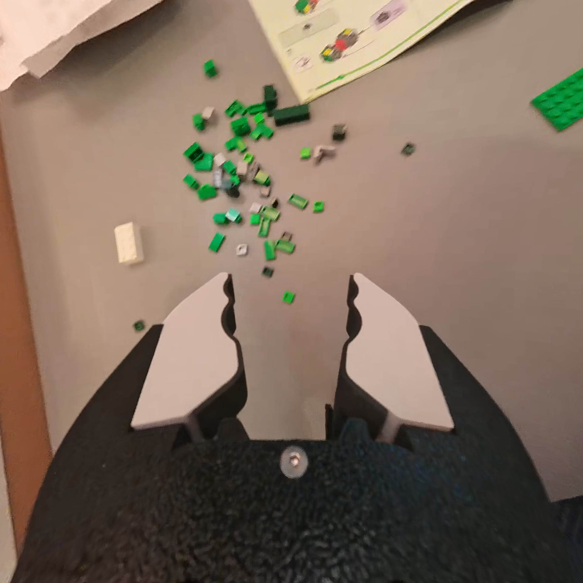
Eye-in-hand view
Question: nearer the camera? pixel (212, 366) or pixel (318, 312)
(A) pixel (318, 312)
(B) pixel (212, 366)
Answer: B

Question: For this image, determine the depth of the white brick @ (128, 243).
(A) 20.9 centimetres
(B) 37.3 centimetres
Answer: A

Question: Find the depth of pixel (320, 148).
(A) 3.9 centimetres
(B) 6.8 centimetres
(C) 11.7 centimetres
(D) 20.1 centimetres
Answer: D

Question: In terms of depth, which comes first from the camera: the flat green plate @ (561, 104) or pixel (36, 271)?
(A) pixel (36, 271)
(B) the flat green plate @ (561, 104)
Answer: B

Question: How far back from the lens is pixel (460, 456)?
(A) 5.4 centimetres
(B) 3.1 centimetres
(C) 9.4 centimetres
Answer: A

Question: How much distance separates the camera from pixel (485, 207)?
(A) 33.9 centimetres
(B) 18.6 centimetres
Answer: B

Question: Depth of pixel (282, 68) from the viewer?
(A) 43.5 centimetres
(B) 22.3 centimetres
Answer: B

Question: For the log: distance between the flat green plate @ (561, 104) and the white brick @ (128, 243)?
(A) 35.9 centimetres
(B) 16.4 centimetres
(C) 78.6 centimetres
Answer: A

